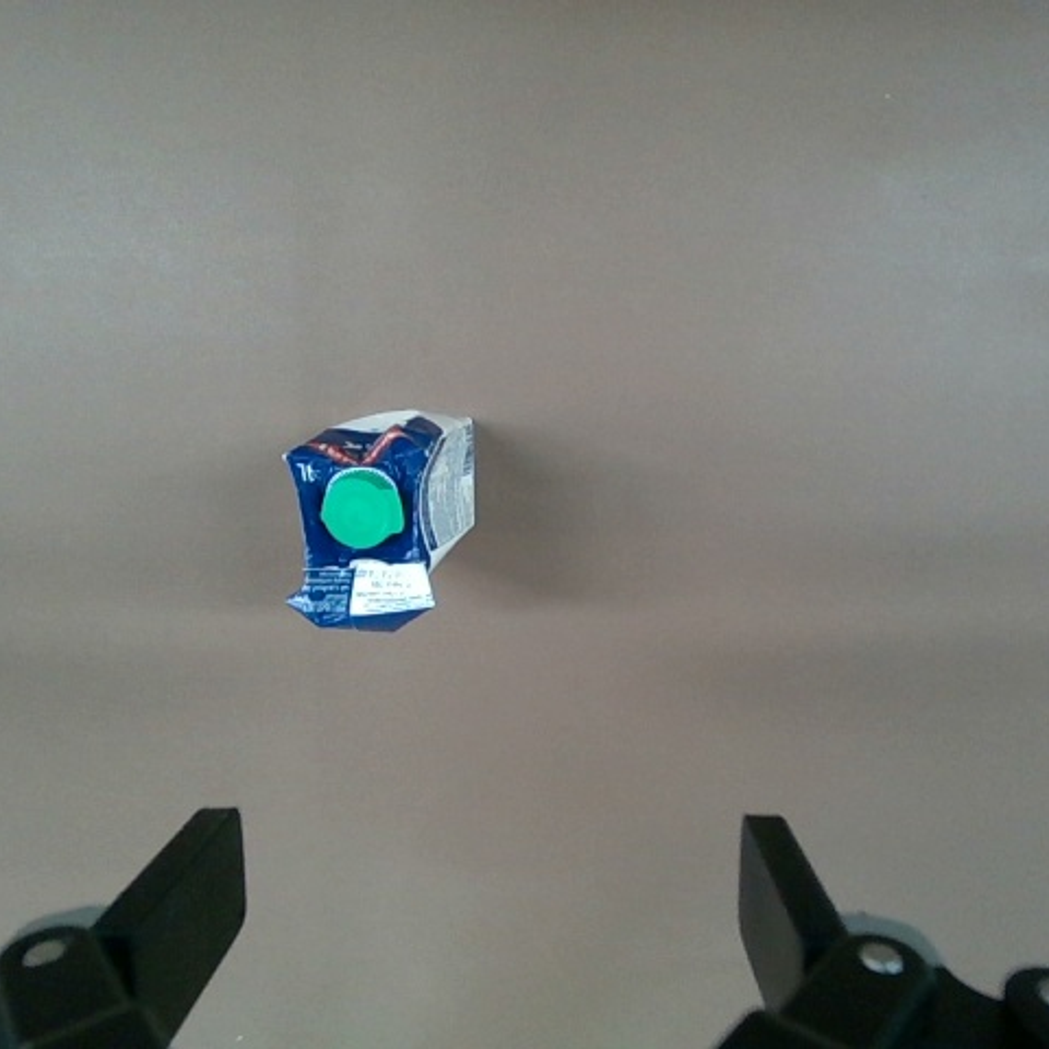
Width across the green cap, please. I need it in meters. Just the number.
0.035
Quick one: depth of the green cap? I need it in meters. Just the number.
0.349
